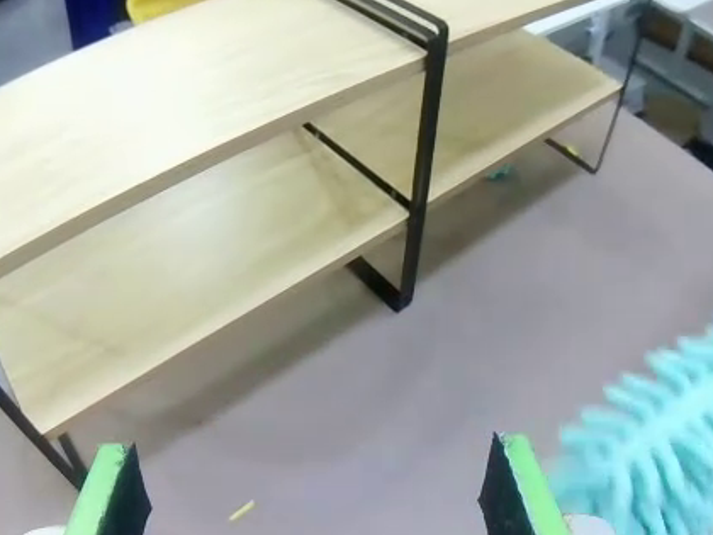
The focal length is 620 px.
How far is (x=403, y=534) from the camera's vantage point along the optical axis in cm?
55.8

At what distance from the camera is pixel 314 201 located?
61.3 centimetres

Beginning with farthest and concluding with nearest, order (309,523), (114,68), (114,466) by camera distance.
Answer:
(309,523), (114,68), (114,466)

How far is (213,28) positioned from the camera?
490 millimetres

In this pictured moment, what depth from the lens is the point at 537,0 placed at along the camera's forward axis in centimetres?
54.6

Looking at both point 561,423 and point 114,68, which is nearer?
point 114,68

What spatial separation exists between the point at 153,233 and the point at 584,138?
702mm

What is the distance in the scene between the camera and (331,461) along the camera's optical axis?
0.60m

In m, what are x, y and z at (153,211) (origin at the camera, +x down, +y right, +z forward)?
(-0.058, -0.205, 0.601)

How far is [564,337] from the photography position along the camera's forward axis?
2.326 feet

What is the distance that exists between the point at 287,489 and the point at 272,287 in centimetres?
20.7

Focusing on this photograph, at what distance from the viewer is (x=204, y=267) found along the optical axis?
55.5 cm

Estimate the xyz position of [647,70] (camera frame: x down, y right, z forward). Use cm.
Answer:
(-79.4, 118.3, 221.8)

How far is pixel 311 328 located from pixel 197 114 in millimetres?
349

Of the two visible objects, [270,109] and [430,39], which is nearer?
[270,109]

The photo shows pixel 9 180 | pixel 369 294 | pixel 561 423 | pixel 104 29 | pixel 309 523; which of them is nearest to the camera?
pixel 9 180

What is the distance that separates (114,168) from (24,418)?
0.736 feet

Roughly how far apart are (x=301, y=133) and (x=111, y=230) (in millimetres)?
239

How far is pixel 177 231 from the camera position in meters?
0.58

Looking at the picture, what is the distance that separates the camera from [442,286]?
2.460 feet

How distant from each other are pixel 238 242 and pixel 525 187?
0.47 m

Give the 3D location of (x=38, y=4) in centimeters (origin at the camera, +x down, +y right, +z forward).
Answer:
(-146.7, -170.7, 284.6)

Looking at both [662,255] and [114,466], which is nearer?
[114,466]
